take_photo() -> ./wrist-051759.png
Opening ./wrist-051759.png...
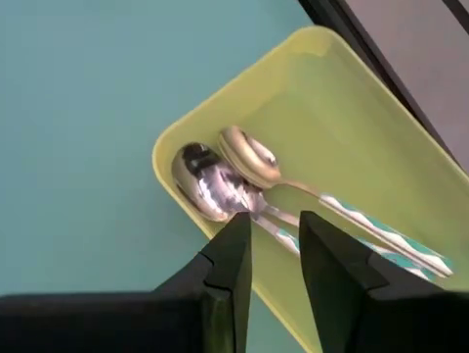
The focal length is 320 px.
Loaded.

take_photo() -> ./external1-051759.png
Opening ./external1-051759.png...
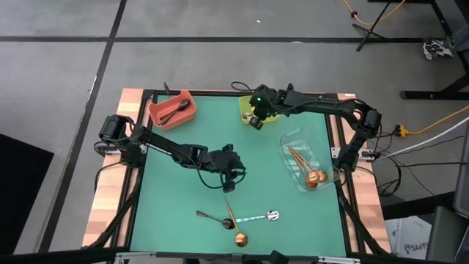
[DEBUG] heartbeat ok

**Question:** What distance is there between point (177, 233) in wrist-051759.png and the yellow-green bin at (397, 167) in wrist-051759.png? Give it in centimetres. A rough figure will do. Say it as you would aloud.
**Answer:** Sixteen centimetres.

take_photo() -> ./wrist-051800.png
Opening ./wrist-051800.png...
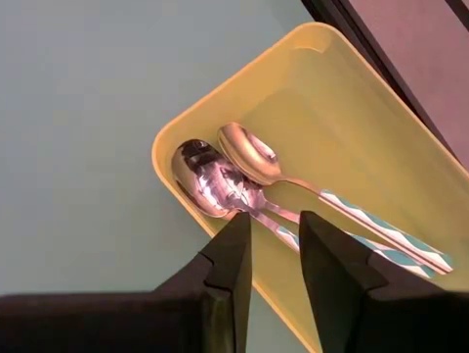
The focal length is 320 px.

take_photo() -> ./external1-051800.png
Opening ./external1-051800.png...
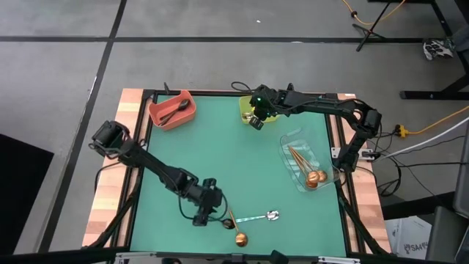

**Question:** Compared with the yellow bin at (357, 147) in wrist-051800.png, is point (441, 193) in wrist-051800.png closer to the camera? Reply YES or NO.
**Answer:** YES.

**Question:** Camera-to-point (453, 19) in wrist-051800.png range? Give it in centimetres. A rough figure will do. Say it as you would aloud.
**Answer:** Ninety-eight centimetres.

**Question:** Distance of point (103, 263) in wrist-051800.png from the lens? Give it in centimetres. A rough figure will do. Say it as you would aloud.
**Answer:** Twenty centimetres.

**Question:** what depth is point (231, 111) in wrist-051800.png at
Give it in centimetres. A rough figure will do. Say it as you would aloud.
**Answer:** Twenty centimetres.

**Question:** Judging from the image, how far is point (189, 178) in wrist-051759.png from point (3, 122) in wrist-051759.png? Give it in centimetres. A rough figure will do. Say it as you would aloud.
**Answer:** Fourteen centimetres.

